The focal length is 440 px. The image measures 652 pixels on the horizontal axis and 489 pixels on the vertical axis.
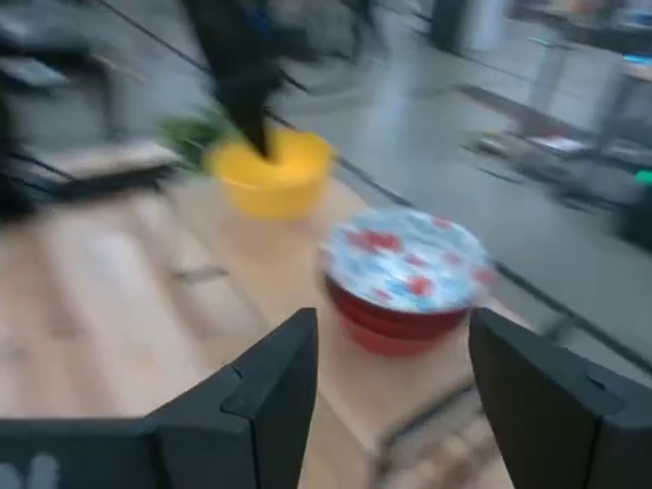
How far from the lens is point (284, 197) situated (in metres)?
0.41

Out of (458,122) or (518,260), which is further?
(458,122)

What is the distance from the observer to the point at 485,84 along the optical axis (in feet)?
15.29

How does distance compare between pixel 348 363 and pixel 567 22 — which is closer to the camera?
pixel 348 363

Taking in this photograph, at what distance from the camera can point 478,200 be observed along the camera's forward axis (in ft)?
9.05

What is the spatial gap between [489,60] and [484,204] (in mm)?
3217

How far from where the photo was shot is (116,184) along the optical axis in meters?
0.77

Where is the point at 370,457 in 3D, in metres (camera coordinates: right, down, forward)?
(0.029, 0.136, 0.279)

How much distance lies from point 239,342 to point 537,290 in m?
1.92

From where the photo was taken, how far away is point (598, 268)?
2.28m

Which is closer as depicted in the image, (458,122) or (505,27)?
(458,122)

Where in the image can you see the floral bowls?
(405, 277)

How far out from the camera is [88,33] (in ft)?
3.50

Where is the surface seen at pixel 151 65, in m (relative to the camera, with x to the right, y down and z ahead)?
(-1.509, -1.550, 3.904)

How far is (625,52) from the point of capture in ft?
8.84

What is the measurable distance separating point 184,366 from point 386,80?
4.60 m

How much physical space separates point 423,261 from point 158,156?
0.66 m

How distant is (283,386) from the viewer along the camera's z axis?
0.07m
